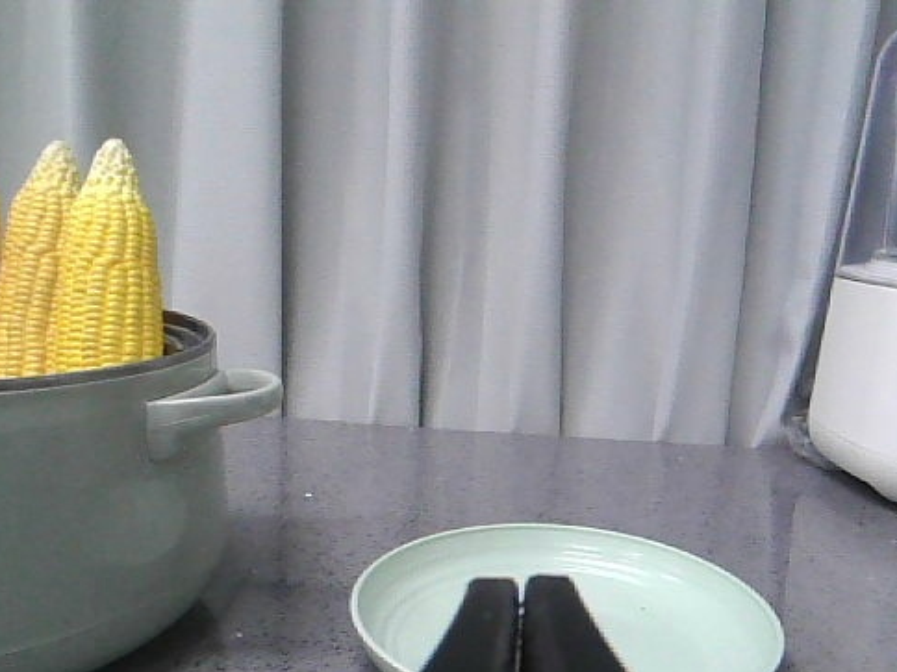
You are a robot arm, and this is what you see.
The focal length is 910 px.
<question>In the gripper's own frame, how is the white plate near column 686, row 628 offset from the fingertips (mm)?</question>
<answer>82 millimeters right, 186 millimeters down and 276 millimeters forward</answer>
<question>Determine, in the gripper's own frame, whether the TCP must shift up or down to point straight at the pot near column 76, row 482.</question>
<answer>down</answer>
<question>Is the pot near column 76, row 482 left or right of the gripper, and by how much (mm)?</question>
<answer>164 millimeters left</answer>
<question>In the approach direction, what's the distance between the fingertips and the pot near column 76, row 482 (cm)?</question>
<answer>21.2 centimeters</answer>
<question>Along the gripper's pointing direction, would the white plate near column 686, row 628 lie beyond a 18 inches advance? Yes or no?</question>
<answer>no</answer>
